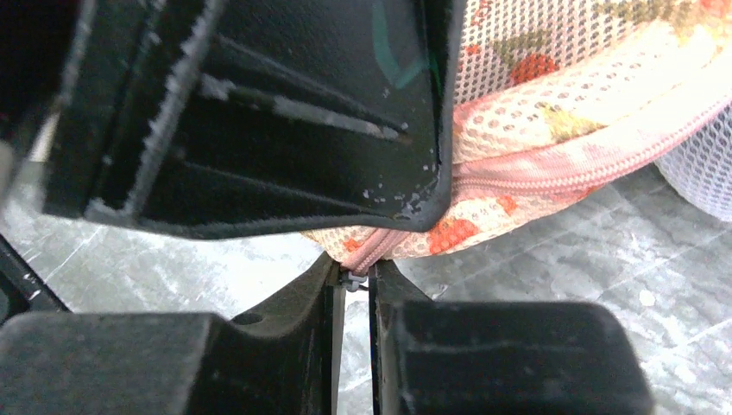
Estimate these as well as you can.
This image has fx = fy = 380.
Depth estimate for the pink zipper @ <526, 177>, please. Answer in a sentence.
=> I'd estimate 8.8 cm.
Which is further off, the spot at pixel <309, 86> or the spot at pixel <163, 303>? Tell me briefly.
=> The spot at pixel <163, 303>.
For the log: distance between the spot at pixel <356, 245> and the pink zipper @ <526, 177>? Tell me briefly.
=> 5.1 cm or so.
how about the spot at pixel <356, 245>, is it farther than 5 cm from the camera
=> Yes
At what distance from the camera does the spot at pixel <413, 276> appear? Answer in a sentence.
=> The depth is 20.4 cm.
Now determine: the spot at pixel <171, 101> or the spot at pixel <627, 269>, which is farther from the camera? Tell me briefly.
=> Farther: the spot at pixel <627, 269>
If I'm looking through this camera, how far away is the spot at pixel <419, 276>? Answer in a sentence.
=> Its depth is about 20.4 cm.
